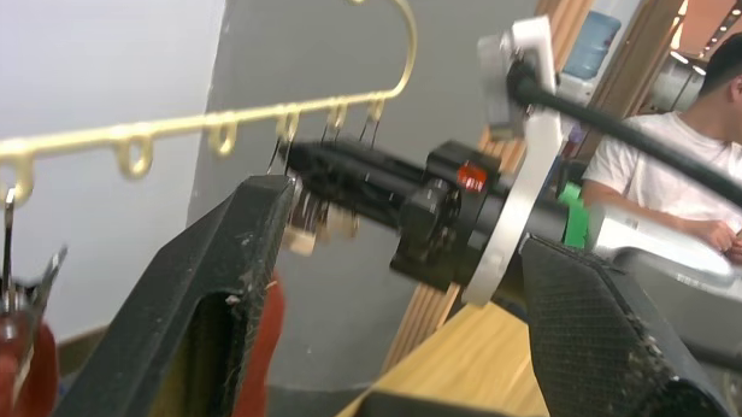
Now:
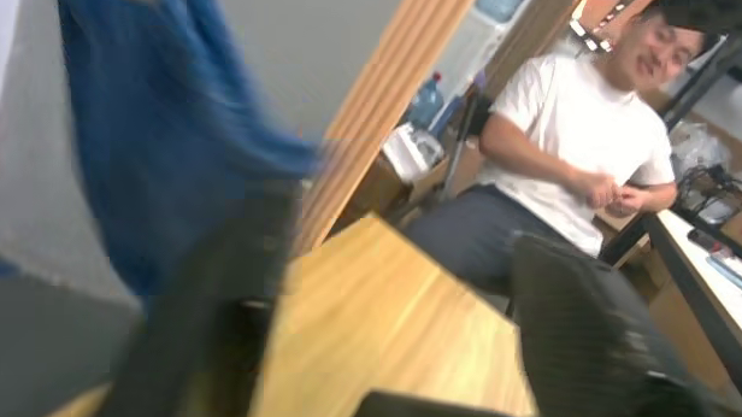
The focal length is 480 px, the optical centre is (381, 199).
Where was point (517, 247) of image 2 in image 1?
on the gripper
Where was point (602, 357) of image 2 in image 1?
on the gripper
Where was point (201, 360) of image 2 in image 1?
on the gripper
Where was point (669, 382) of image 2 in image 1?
on the gripper
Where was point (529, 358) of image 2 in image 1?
on the gripper
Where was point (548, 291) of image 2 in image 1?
on the gripper
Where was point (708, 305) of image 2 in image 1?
out of view
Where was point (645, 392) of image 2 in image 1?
on the gripper
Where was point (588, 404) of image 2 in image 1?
on the gripper
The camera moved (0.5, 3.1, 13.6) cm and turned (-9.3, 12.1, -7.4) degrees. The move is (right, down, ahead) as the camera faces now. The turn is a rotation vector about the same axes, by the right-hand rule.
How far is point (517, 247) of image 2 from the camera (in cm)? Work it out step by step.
Same point in image 1: it moves with the camera, so can't triangulate
Depth ≈ 10.1 cm
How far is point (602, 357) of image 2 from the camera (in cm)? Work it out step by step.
Same point in image 1: it moves with the camera, so can't triangulate
Depth ≈ 7.2 cm
